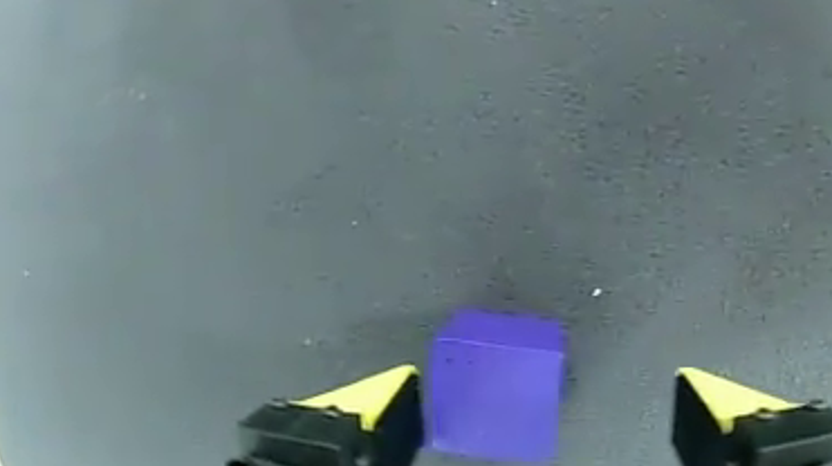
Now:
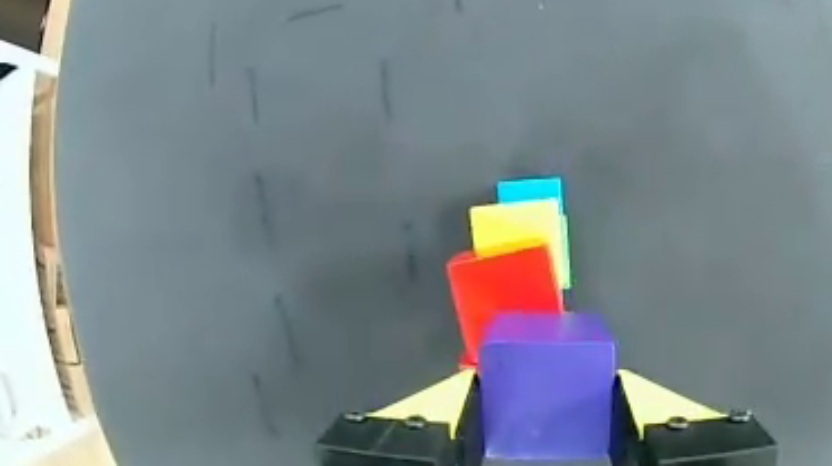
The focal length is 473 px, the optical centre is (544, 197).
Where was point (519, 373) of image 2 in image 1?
moved
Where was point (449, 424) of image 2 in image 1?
on the gripper
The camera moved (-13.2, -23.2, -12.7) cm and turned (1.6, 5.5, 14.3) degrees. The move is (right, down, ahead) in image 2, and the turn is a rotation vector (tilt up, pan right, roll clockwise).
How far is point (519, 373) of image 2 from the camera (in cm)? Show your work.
Match in image 1: it moved, so can't triangulate
Depth ~ 9.3 cm
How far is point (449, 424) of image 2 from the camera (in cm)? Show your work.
Match in image 1: it moves with the camera, so can't triangulate
Depth ~ 8.4 cm
